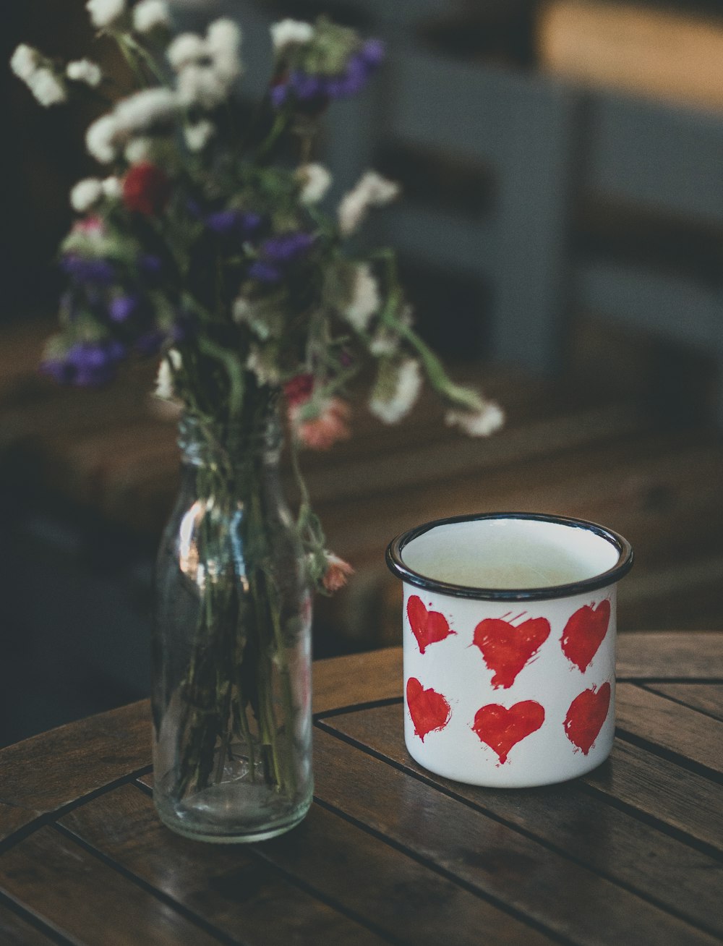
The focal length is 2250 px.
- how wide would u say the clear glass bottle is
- 51 millimeters.
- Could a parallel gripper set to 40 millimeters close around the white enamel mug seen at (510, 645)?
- Nope.
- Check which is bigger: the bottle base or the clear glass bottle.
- The clear glass bottle.
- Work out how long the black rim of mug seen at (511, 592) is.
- 87 millimeters.
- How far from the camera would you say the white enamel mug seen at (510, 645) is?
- 790 millimeters.
